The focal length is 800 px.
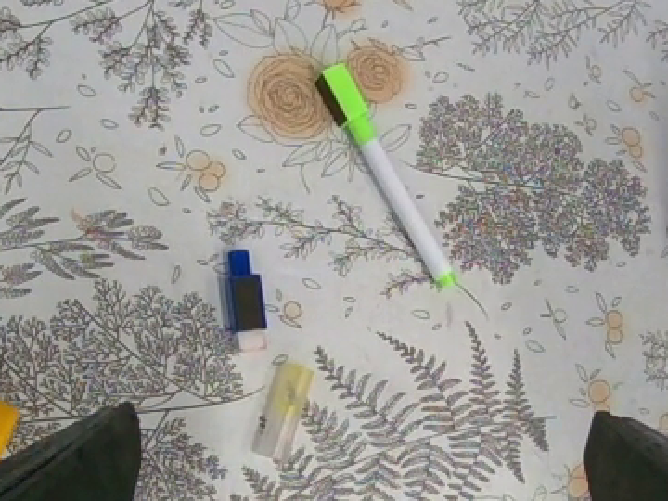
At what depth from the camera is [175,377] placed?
31.4 cm

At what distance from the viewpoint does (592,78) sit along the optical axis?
40.9cm

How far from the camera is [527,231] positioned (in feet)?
1.244

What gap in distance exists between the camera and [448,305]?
358mm

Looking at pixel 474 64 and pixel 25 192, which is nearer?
pixel 25 192

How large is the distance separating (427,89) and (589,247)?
110mm

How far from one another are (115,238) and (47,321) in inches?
1.63

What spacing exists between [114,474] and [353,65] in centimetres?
26.4

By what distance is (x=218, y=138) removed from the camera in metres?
0.340

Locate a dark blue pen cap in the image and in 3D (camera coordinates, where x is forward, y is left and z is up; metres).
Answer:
(244, 294), at (0.317, 0.035, -0.018)

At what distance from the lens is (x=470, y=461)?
0.347 metres

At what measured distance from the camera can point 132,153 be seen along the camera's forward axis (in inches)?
12.88

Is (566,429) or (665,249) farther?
(665,249)

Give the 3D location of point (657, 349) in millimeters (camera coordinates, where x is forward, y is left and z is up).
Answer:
(391, -163, -50)

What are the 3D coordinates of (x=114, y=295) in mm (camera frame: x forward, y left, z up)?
(314, 85, -18)

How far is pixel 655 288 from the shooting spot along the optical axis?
0.397 metres

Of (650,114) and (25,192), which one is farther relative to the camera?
(650,114)

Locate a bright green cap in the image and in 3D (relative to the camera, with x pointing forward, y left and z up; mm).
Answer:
(346, 99), at (348, -6, 63)

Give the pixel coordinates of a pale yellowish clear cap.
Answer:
(284, 411)

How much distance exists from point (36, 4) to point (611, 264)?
280 millimetres
